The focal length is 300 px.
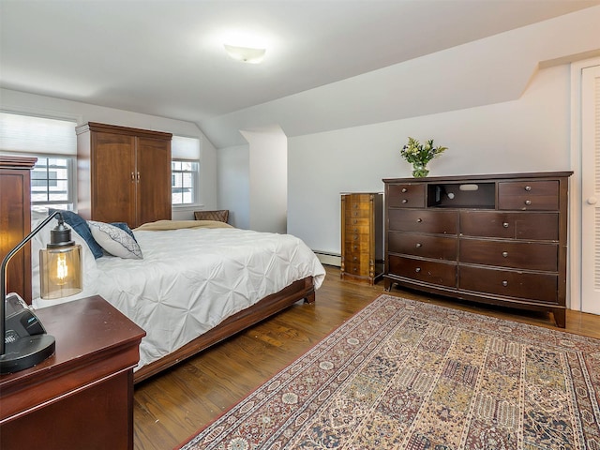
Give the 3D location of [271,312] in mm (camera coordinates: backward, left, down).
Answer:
(-2680, 252, 773)

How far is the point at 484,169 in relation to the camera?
11.1 ft

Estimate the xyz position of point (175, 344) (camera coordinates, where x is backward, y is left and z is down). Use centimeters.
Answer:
(-186, 76, 73)

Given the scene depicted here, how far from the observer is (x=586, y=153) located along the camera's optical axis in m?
2.76

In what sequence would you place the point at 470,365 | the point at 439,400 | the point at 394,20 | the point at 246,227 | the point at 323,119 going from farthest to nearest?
the point at 246,227
the point at 323,119
the point at 394,20
the point at 470,365
the point at 439,400

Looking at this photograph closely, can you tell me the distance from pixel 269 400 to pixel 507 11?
10.3ft

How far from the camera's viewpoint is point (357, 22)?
238 cm

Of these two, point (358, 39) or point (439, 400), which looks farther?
point (358, 39)

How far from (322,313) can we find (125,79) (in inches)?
136

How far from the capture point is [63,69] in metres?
3.24

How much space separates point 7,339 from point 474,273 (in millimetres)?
3194

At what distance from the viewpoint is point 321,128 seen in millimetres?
4734

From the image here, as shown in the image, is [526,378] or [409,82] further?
[409,82]

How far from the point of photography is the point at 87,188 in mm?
4027

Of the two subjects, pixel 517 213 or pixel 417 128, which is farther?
pixel 417 128

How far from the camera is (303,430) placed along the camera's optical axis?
4.69ft

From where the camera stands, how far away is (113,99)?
4281 mm

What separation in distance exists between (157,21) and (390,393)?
3052 mm

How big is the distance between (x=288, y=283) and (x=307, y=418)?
1.35 meters

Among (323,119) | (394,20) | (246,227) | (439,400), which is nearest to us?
(439,400)

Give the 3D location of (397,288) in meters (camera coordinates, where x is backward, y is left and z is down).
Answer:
(-3.64, -1.16, 0.76)

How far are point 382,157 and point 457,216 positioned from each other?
1.54 metres

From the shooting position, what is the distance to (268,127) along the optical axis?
16.9 ft
